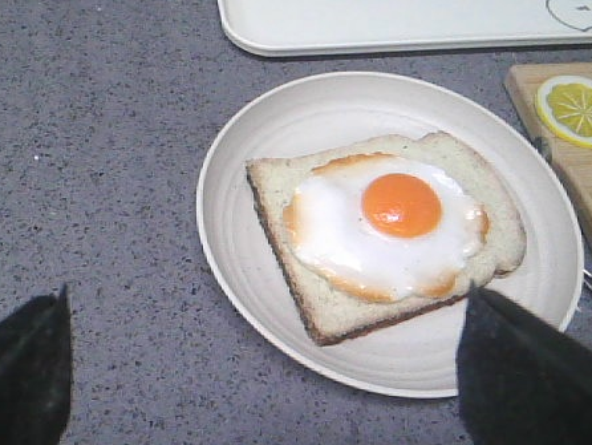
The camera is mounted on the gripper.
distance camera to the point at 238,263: 332 mm.
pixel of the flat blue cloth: Not visible.
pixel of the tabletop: 8,133
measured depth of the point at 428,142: 377 mm.
